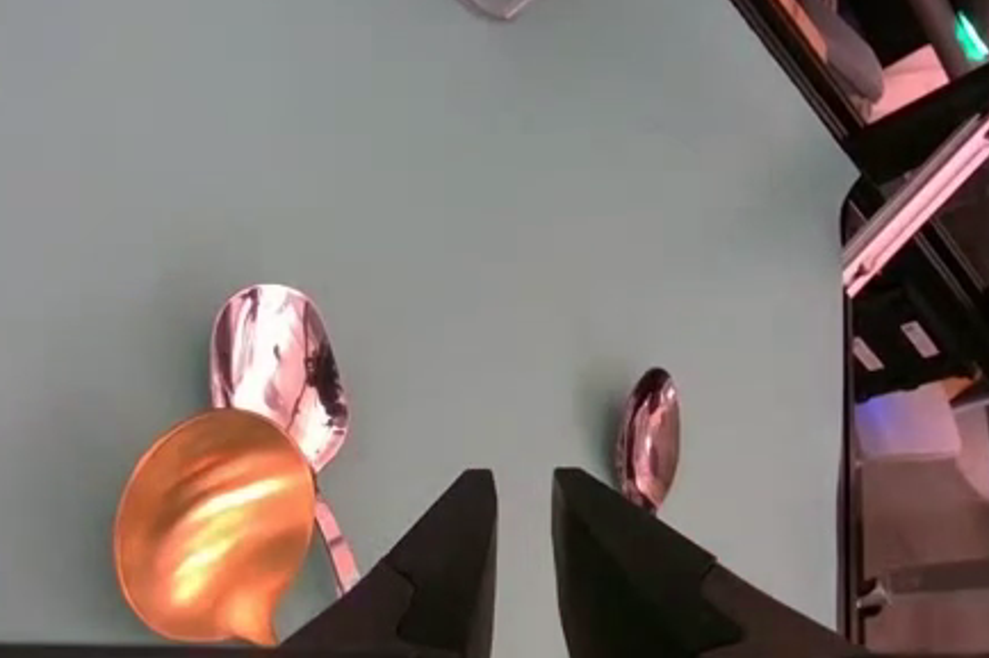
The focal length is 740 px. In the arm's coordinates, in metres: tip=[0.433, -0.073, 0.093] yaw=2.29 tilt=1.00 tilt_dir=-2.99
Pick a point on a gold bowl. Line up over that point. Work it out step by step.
Gold bowl: pixel (217, 524)
Going straight down, the gripper lands at: (277, 569)
Offset right in the image ≈ -0.017 m
Offset up in the image ≈ 0.007 m
Image right, in the arm's axes = (cos(yaw), sin(yaw)) = (cos(2.29), sin(2.29)) = (-0.659, 0.752)
Image up, in the arm's axes = (-sin(yaw), cos(yaw)) = (-0.752, -0.659)
Move = offset right × image right + offset up × image up = -0.017 × (-0.659, 0.752) + 0.007 × (-0.752, -0.659) = (0.006, -0.017) m
Target = tip + move = (0.433, -0.073) + (0.006, -0.017) = (0.439, -0.090) m
Length of the move = √(0.006² + (-0.017)²) = 0.018 m
Already lined up (within 0.02 m)? 0.018 < 0.02, so yes
